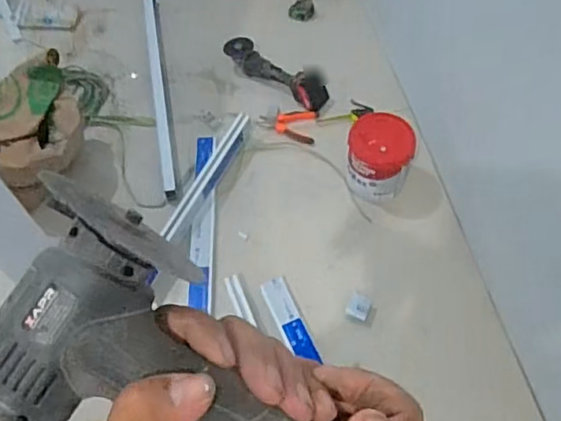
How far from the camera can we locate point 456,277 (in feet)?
4.957

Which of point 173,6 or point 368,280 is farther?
point 173,6

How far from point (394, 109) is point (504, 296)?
68.8 cm

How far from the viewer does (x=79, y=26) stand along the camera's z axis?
2.046 metres

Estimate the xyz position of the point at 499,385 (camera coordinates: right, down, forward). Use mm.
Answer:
(519, 413, 1342)

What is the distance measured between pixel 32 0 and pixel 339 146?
4.267ft

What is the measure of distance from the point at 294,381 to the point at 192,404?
0.056 m

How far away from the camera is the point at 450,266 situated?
1526 millimetres

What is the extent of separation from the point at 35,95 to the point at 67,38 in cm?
58.7

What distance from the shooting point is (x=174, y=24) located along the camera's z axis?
2.077m

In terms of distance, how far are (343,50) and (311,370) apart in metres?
1.793

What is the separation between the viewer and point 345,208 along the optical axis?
162.6 centimetres

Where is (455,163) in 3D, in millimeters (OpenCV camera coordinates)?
(484, -130, 1568)

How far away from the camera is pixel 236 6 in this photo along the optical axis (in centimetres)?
208.8

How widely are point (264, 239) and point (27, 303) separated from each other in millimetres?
1341

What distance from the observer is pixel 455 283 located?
4.945 feet

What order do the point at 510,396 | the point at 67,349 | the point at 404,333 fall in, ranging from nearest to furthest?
the point at 67,349 → the point at 510,396 → the point at 404,333

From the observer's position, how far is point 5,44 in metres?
2.004

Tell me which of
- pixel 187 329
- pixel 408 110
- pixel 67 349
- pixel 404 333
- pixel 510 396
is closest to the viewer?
pixel 67 349

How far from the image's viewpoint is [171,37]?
6.704ft

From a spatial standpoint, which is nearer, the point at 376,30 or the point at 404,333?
the point at 404,333

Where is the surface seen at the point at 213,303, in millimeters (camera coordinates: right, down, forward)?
(-173, 241, 1475)

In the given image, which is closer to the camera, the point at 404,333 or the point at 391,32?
the point at 404,333
